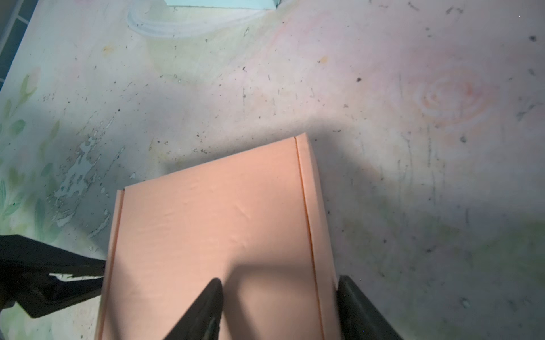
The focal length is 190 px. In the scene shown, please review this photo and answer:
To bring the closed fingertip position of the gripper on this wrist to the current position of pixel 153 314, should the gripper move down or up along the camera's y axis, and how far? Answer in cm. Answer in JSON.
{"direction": "down", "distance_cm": 2.3}

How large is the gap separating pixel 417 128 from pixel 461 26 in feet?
0.23

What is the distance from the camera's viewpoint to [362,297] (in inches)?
3.07

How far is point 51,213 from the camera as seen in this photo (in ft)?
0.82

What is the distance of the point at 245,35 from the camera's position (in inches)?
7.32

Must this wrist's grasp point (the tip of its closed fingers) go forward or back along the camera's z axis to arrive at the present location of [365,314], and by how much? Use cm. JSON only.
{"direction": "back", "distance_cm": 2.5}

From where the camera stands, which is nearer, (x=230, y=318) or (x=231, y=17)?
(x=230, y=318)

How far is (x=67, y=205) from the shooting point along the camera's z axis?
240 millimetres

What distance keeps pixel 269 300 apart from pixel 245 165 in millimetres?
67

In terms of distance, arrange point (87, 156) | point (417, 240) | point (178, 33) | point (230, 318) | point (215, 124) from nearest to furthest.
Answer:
point (230, 318) → point (417, 240) → point (215, 124) → point (178, 33) → point (87, 156)

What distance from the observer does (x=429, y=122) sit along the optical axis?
125 millimetres

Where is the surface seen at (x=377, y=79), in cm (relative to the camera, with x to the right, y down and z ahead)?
(7.3, -6.7, 14.0)

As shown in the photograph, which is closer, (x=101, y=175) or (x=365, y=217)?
(x=365, y=217)

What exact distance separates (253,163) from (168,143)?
13.3 centimetres

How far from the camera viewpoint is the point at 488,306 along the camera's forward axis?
0.10 m

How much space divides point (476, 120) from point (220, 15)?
0.24 metres

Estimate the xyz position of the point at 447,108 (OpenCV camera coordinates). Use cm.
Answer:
(10.9, -4.2, 12.3)

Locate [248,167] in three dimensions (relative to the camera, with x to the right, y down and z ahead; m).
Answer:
(-0.017, -0.006, 0.114)

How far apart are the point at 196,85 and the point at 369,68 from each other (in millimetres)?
162

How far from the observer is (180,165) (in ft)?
0.62

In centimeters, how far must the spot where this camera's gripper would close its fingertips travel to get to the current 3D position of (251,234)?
2.6

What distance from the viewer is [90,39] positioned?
0.28m

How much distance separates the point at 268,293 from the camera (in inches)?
3.57

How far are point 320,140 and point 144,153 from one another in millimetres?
188

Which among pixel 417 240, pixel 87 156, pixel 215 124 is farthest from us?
pixel 87 156

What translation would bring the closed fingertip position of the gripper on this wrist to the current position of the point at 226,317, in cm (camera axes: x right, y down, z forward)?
(-2.4, 1.4, 0.0)

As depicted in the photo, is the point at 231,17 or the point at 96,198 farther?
the point at 96,198
